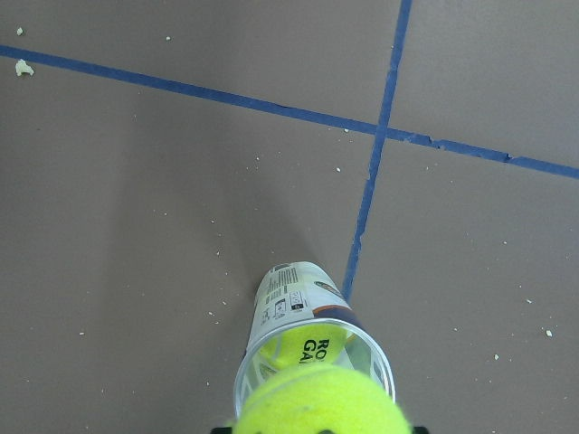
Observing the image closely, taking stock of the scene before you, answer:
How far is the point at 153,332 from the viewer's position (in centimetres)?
40.1

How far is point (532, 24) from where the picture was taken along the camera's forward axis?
39.4 centimetres

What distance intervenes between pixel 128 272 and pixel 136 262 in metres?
0.012

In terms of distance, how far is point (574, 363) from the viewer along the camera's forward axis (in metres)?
0.416

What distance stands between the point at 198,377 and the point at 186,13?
1.126ft

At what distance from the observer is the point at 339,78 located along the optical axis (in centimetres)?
39.2

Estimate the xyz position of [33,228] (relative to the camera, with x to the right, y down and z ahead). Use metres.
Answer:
(-0.240, 0.009, 0.392)

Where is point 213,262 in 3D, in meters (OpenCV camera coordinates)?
(-0.072, 0.042, 0.398)

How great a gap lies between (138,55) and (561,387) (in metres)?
0.520

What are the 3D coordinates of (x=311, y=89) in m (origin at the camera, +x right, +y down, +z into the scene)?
(0.021, -0.120, 0.392)

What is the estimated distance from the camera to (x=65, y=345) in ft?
1.308

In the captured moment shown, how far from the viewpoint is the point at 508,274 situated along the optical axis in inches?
16.07

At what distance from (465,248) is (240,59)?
27.9 cm

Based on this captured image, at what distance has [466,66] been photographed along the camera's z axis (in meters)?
0.395

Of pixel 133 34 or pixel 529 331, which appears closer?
pixel 133 34

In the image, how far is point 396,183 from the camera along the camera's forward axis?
40.0 centimetres

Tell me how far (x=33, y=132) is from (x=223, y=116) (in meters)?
0.176

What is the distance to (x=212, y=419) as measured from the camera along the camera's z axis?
0.410m

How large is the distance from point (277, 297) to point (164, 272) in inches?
7.03
